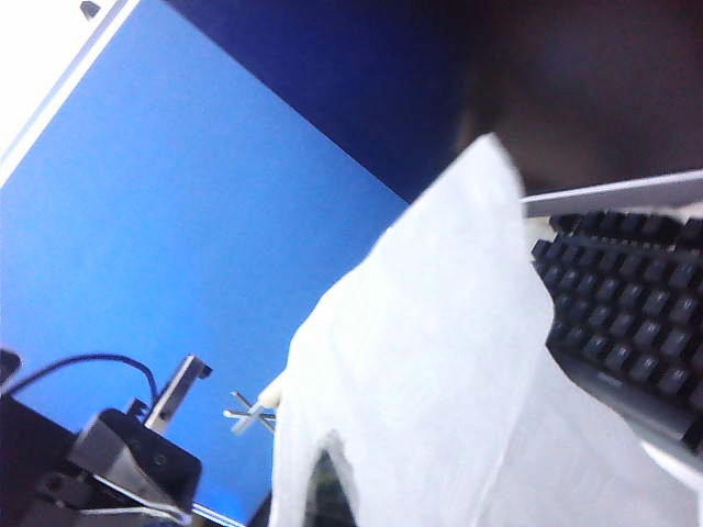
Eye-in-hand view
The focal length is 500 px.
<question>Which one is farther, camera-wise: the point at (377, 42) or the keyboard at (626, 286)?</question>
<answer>The keyboard at (626, 286) is further.</answer>
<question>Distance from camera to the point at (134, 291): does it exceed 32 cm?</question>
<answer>yes</answer>
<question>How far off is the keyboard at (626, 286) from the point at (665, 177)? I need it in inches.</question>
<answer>About 5.7 in, straight-line.</answer>
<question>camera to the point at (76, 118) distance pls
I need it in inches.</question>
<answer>Estimated at 19.4 in.</answer>
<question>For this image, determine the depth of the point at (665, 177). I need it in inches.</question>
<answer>About 7.6 in from the camera.</answer>
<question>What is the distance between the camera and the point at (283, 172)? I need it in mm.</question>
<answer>That's 555 mm.</answer>
